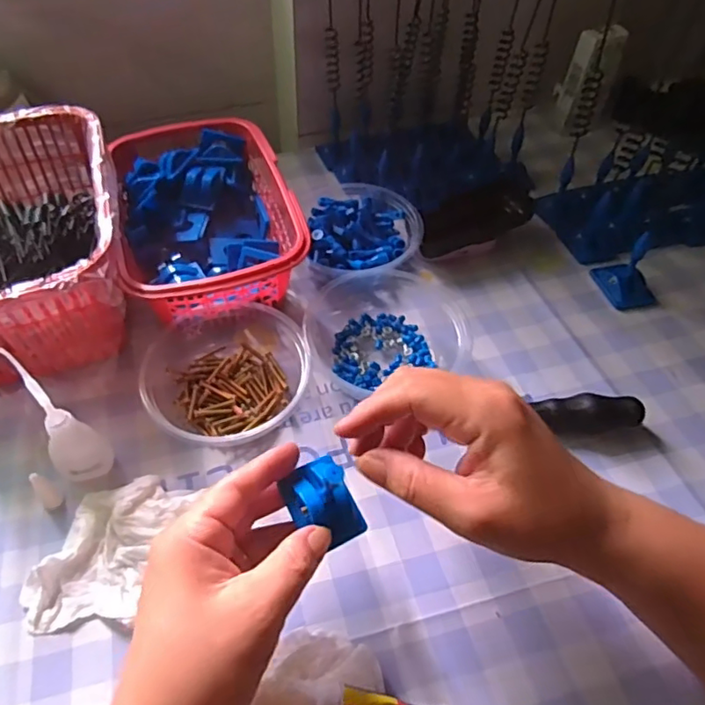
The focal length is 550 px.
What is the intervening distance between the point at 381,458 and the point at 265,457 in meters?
0.062

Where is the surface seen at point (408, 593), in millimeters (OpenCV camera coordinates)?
(30, 138, 338)

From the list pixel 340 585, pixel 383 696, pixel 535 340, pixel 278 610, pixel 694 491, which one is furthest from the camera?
pixel 535 340

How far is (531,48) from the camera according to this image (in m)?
0.487

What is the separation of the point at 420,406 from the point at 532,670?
0.166 metres

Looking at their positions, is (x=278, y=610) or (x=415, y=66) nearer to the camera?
(x=278, y=610)

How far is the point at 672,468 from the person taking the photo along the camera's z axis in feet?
1.288

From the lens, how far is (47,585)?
0.317 m

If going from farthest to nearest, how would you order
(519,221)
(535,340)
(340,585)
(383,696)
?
(519,221)
(535,340)
(340,585)
(383,696)

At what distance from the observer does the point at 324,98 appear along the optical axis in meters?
0.545

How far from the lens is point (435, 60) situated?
0.515 metres

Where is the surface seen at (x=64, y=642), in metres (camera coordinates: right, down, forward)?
(-0.163, 0.162, 0.309)

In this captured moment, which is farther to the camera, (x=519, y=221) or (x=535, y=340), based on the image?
(x=519, y=221)

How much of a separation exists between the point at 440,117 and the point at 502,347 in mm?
250

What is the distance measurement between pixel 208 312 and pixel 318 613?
0.707 feet

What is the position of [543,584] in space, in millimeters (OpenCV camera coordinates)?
(107, 131, 345)

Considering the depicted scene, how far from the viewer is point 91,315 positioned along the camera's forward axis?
1.220ft

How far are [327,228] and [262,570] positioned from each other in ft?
1.008

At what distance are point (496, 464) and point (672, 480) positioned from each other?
0.197 m

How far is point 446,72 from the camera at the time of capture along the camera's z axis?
519 mm

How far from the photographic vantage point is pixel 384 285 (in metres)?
0.477

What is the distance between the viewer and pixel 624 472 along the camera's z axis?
0.392 metres

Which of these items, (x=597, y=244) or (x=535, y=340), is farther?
(x=597, y=244)
